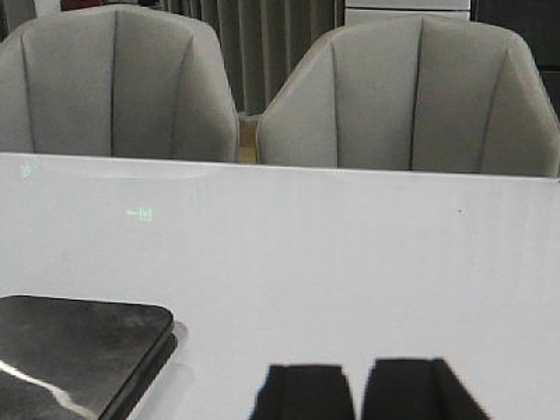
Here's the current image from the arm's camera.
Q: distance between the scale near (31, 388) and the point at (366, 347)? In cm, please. It's about 21.9 centimeters.
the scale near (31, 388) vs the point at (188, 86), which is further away The point at (188, 86) lies farther out.
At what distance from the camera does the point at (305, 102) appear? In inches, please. I'd say 44.6 inches.
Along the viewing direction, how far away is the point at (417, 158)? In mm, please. Around 1155 millimeters.
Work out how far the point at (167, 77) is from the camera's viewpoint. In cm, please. Somewhere near 120.0 centimeters.
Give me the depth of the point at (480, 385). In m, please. The camera is 0.442 meters from the point at (480, 385).
